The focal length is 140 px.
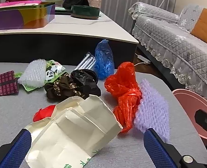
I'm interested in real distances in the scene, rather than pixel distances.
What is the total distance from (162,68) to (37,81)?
3.433 ft

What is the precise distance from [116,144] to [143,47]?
4.526 feet

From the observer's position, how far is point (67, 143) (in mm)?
194

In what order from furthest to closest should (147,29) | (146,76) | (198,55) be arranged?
1. (147,29)
2. (198,55)
3. (146,76)

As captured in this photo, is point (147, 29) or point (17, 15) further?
point (147, 29)

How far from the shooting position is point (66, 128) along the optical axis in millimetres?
195

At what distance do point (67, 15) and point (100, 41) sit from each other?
15.29 inches

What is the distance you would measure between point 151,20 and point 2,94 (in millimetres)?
1471

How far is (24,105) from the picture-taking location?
0.839ft

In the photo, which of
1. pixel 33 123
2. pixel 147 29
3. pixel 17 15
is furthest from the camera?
pixel 147 29

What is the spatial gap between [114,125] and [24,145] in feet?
0.39

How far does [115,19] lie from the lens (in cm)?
212.6

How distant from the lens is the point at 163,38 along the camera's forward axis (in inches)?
42.49

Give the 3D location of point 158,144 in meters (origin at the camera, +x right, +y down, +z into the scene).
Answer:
(0.039, 0.041, 0.087)

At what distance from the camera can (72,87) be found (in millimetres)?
286

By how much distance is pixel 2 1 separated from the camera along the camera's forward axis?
152.9cm

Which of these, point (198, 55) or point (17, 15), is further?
point (198, 55)

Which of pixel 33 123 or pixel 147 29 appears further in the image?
pixel 147 29

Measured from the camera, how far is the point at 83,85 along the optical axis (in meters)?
0.29

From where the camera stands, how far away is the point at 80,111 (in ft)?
0.61

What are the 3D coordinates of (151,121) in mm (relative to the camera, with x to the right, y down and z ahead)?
(89, 67, 243)

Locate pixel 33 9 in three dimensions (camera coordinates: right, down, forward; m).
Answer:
(-0.197, -0.220, 0.338)

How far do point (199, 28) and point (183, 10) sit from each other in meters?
0.62
